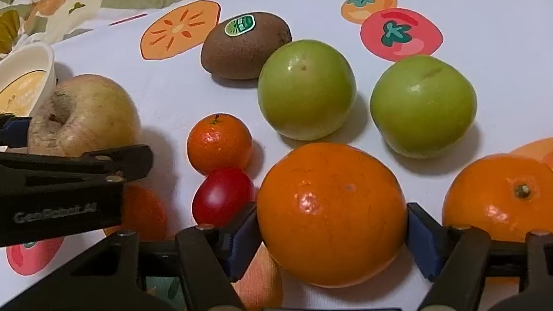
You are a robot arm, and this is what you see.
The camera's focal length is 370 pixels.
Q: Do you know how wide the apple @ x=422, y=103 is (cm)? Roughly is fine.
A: 5 centimetres.
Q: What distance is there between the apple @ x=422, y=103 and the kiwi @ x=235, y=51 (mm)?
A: 126 millimetres.
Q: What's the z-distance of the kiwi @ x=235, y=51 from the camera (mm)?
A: 226 millimetres.
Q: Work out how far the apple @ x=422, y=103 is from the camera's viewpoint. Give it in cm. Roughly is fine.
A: 16 centimetres.
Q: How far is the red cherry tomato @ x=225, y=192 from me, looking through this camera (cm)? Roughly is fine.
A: 17 centimetres.
